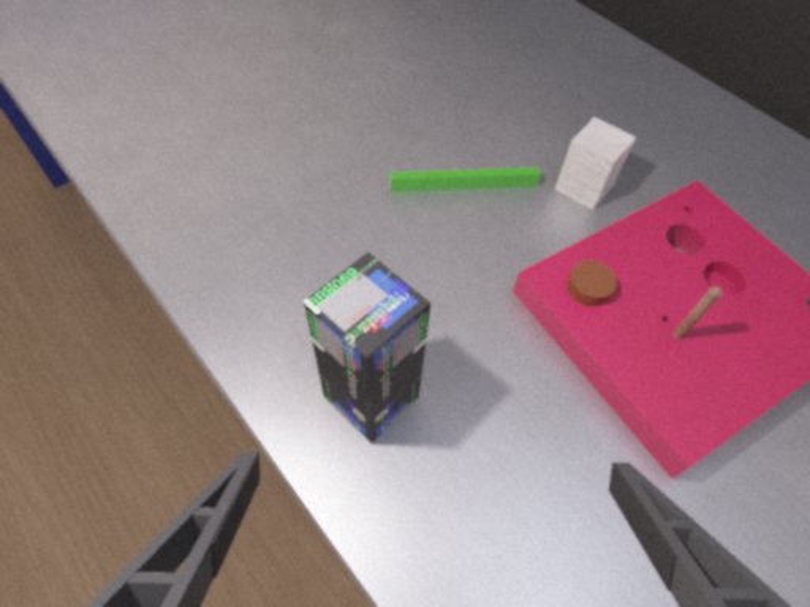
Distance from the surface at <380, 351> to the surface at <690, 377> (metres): 0.236 meters
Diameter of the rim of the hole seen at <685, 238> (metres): 0.031 meters
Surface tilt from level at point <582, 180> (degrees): 90 degrees
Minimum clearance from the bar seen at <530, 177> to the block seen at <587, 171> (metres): 0.017 meters
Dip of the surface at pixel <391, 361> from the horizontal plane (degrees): 90 degrees
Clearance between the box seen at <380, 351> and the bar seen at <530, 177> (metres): 0.167 meters
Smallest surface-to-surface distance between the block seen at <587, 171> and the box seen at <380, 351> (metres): 0.239 meters
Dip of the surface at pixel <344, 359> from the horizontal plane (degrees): 90 degrees
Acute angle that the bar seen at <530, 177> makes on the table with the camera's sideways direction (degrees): 5 degrees
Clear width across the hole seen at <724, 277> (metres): 0.032 meters
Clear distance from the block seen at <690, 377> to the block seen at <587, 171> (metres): 0.034 meters
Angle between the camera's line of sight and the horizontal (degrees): 57 degrees
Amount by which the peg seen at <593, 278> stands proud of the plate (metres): 0.013 meters
